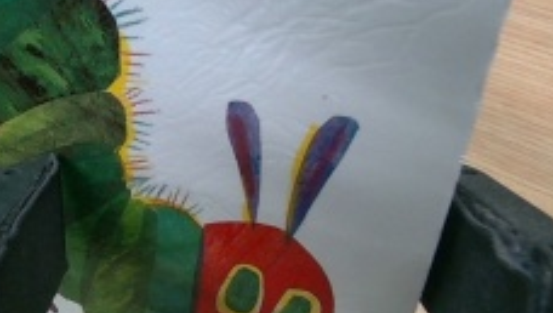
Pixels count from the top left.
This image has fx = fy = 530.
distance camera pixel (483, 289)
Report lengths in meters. 0.075 m
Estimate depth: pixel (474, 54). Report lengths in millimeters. 65 mm
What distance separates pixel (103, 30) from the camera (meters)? 0.072 m
